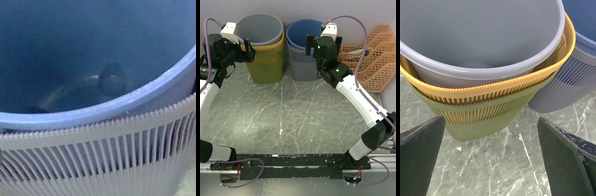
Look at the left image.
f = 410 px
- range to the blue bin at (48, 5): 18 in
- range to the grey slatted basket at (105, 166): 12 in
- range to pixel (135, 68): 21 in
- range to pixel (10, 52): 18 in
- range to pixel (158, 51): 19 in
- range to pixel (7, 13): 17 in
